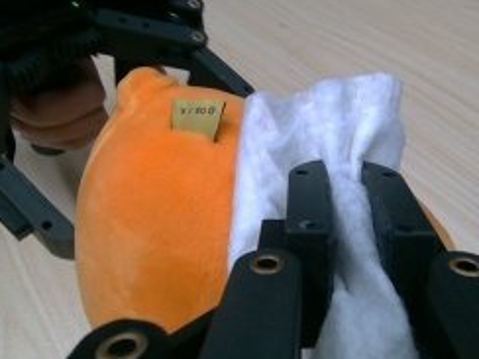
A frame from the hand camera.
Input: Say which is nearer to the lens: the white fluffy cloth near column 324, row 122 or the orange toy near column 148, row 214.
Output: The orange toy, by the look of it.
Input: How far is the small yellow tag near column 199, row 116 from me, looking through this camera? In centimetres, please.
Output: That's 12cm.
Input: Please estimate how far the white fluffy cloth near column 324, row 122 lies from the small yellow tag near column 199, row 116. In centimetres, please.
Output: Roughly 4cm.
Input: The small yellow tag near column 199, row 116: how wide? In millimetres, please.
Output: 14mm
